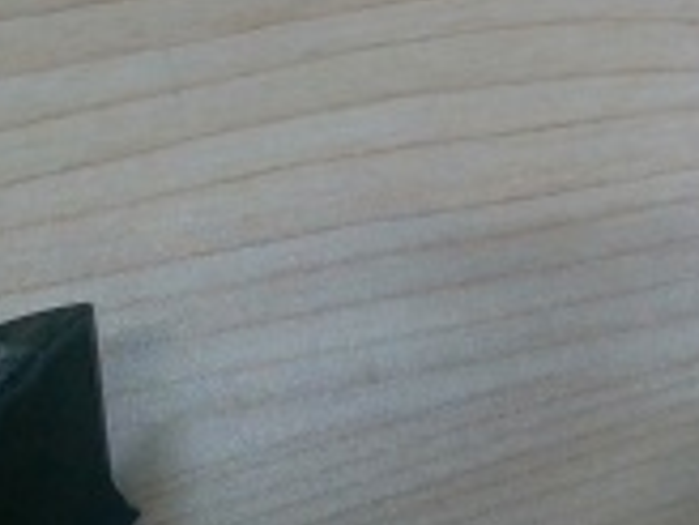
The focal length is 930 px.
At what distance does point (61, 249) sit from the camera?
117 mm

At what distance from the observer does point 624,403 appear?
10.2 centimetres

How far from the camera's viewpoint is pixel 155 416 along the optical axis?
105 millimetres

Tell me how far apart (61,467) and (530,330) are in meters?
0.05

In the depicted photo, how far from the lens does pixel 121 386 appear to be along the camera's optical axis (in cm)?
10.8

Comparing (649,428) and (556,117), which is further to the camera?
(556,117)

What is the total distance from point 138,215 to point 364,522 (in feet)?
0.16

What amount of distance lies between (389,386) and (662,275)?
0.04 m

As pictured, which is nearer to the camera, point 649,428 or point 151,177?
point 649,428

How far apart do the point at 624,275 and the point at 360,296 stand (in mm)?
32

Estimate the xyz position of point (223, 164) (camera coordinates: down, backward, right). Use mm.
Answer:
(-12, -122, -16)

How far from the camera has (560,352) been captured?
0.11 m

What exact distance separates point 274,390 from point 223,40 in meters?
0.05

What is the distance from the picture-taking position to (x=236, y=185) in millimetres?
121

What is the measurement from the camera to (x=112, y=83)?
13.0 centimetres

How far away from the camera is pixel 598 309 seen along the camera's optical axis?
109 millimetres

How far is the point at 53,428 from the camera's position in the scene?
0.270 feet

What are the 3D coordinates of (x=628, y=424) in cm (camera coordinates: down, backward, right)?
(1.8, -10.1, 3.1)

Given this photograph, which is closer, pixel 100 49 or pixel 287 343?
pixel 287 343

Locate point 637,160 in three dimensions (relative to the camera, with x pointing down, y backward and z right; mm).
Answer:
(-13, -119, 37)
